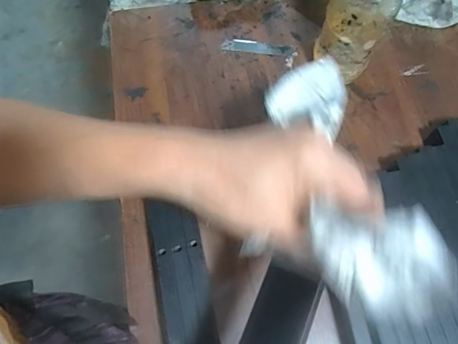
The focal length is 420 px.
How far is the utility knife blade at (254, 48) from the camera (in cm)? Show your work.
Endpoints: (222, 43), (294, 52)
Real size ≈ 9.7 cm
Size in the image = √((294 − 222)² + (52 − 43)²) = 73 px
Distance = focal length × real size ÷ size in the image = 420 × 9.7 ÷ 73 = 55.8 cm
